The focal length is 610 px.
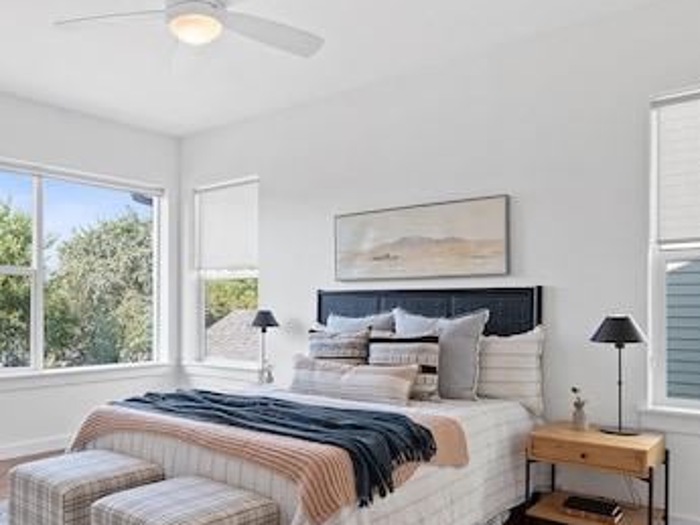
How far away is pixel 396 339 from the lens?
12.6 ft

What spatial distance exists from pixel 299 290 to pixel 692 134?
107 inches

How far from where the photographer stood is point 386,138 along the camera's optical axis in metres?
4.69

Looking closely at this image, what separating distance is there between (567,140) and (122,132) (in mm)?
3588

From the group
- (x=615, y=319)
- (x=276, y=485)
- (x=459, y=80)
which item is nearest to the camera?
(x=276, y=485)

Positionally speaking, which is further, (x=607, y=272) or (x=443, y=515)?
(x=607, y=272)

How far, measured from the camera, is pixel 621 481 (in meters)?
3.60

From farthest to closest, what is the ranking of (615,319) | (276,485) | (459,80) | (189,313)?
(189,313) → (459,80) → (615,319) → (276,485)

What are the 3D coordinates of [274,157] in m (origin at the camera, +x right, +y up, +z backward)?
(-0.66, 0.88, -5.28)

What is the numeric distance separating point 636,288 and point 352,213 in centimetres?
196

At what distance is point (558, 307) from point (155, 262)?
11.9 ft

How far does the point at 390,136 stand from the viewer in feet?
15.3

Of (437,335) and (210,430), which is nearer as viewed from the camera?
(210,430)

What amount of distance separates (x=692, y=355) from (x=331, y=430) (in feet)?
7.16

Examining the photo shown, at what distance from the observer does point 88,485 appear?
2.27 m

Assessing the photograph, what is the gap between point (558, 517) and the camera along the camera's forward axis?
3257 mm

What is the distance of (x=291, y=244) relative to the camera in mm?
5150

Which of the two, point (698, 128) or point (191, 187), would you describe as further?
point (191, 187)

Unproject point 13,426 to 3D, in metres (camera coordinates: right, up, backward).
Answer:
(-2.62, -1.27, -4.33)

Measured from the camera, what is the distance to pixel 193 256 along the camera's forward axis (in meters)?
5.82

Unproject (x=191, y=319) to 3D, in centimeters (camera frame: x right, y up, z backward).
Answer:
(-155, -55, -579)

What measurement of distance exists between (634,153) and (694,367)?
1207 millimetres

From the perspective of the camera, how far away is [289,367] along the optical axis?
5.02m
